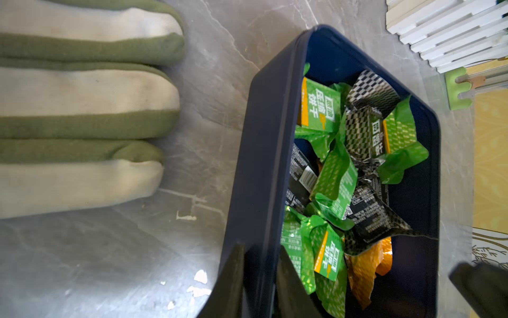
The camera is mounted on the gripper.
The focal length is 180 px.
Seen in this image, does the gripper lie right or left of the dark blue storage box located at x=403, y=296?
left
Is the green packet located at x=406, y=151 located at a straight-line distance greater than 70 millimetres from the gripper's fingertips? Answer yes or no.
yes
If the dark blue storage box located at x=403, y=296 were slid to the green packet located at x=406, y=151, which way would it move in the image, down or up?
up
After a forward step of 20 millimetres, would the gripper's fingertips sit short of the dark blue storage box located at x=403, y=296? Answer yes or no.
yes
